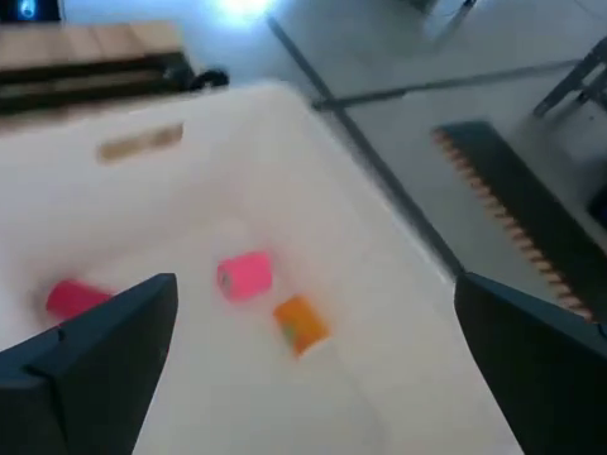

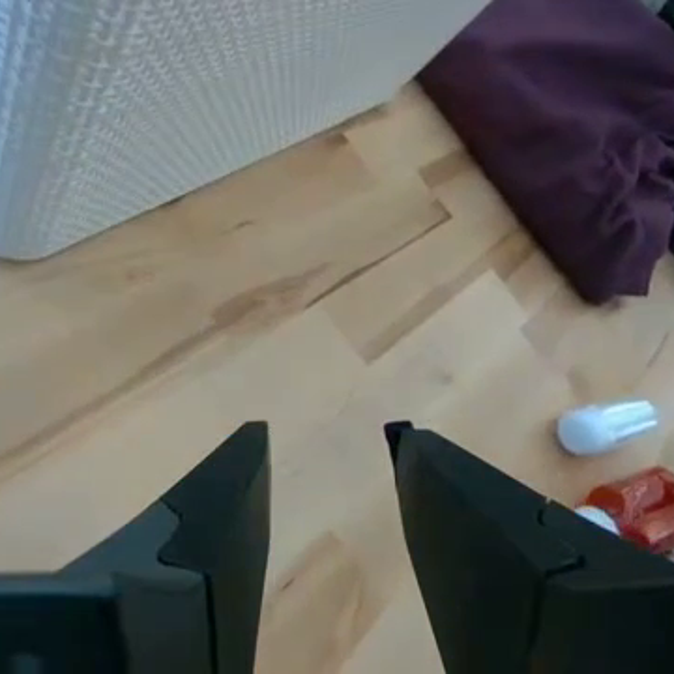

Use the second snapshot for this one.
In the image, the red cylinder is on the right.
